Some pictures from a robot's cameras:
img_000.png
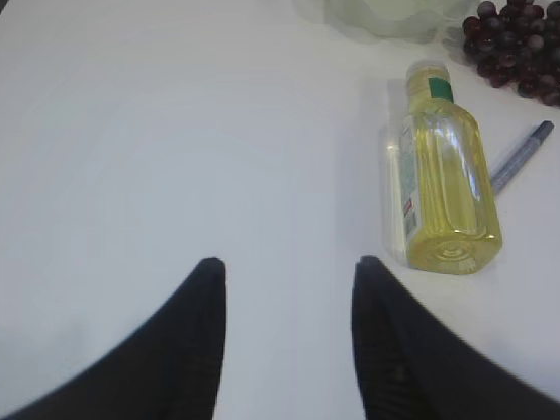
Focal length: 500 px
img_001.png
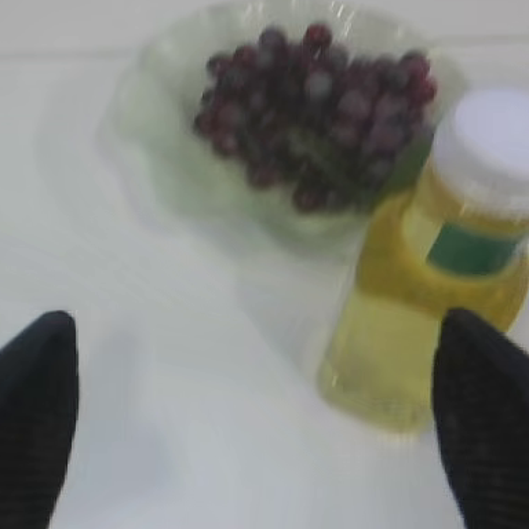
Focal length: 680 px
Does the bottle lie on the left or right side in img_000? right
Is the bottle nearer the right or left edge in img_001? right
